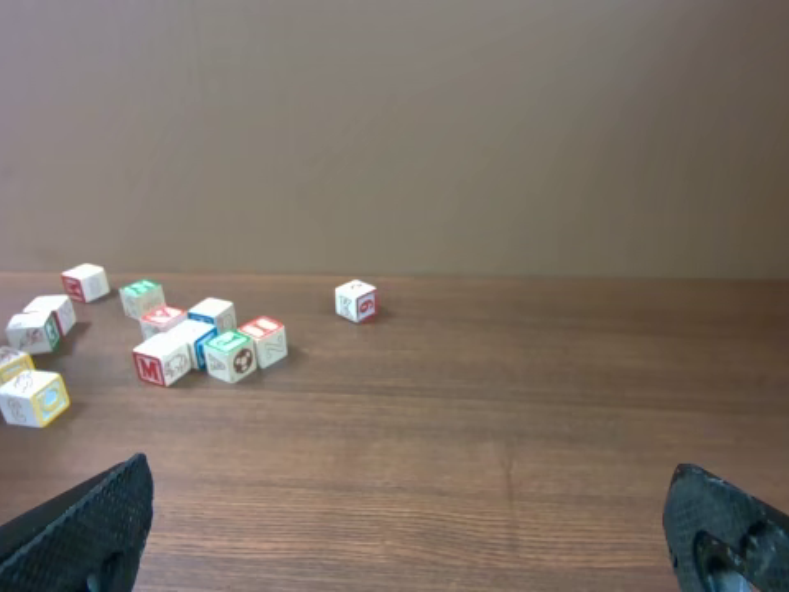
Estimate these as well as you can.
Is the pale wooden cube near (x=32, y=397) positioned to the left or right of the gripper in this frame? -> Left!
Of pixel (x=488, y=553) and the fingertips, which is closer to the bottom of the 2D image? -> Pixel (x=488, y=553) is closer to the bottom edge than the fingertips.
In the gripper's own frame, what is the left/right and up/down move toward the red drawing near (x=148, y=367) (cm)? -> To center the red drawing near (x=148, y=367) on the tool axis, the gripper moves 21 cm to the left and 16 cm down.
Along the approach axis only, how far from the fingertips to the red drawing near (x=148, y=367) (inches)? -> Around 11 in to go.
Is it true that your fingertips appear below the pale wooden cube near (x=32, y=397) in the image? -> Yes.
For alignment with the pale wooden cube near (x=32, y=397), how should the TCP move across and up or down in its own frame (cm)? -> Go 27 cm to the left and 15 cm down.
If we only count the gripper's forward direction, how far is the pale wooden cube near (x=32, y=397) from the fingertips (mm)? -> 236 mm forward.
